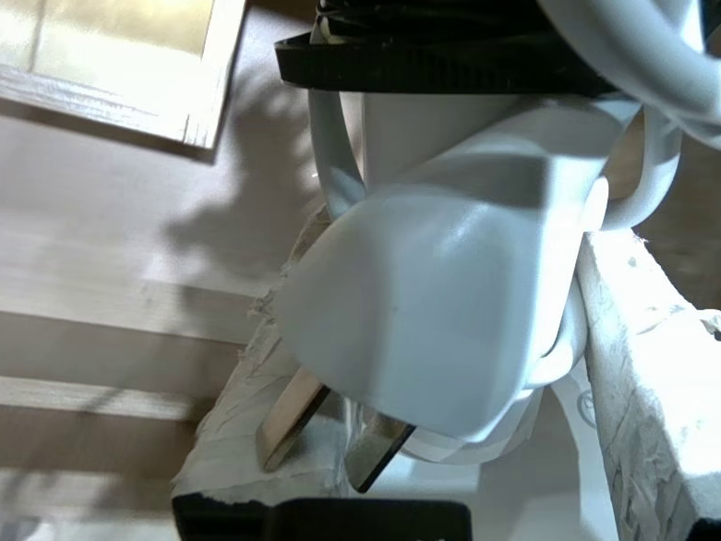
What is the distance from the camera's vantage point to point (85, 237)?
19.27 inches

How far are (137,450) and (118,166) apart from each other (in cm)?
22.5

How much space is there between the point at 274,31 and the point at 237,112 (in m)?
0.074

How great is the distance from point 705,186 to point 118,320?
479mm

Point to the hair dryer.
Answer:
[438, 304]

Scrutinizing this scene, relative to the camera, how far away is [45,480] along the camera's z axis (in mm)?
342

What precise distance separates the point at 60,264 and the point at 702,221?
49.9 cm

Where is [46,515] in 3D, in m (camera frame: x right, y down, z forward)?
(-0.158, 0.124, 0.321)

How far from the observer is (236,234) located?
20.45 inches

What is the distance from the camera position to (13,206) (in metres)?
0.472

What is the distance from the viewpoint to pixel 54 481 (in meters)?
0.344

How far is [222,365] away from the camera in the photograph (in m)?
0.498

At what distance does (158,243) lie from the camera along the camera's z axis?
0.504m

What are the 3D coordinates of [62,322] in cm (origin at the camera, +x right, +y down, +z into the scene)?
(-23.7, 4.1, 50.1)

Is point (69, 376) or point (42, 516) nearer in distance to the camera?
point (42, 516)

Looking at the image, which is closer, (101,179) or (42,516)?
(42,516)

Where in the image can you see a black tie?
(438, 54)

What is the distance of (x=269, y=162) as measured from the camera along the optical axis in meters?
0.515

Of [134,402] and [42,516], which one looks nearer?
[42,516]
